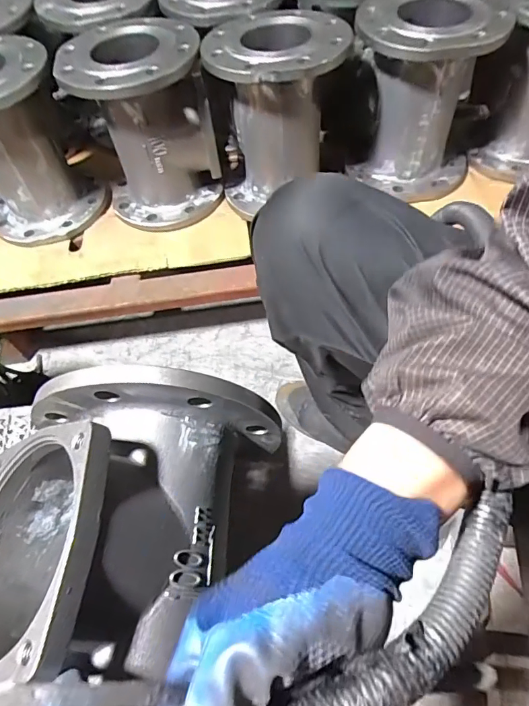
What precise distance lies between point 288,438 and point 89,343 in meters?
0.414

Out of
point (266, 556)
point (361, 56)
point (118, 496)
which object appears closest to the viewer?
point (266, 556)

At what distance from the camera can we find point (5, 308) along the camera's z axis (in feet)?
2.346

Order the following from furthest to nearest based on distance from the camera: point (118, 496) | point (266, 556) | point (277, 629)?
point (118, 496) > point (266, 556) > point (277, 629)

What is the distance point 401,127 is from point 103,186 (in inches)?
21.88

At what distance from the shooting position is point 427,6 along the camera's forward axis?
0.643m

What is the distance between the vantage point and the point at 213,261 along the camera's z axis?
761mm

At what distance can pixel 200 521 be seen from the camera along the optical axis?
12.77 inches

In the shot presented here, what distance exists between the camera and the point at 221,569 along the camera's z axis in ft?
1.072

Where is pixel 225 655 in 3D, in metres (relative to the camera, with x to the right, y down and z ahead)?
(-0.015, 0.115, 0.170)

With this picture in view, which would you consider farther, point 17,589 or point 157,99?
point 157,99

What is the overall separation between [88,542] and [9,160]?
2.184 ft

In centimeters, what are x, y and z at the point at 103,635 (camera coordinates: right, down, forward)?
(-9.6, 16.9, 26.6)

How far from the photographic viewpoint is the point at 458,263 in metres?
0.234

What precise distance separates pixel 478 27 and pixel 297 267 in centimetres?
51.0

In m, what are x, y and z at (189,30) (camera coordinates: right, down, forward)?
(-0.110, -0.473, 0.655)

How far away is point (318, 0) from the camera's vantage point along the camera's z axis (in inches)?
27.38

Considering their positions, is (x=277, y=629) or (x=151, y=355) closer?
(x=277, y=629)

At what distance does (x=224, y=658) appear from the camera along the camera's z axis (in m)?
0.170

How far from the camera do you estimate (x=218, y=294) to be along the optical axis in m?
0.726

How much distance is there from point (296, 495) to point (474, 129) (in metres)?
0.787

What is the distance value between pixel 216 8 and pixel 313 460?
2.320 feet
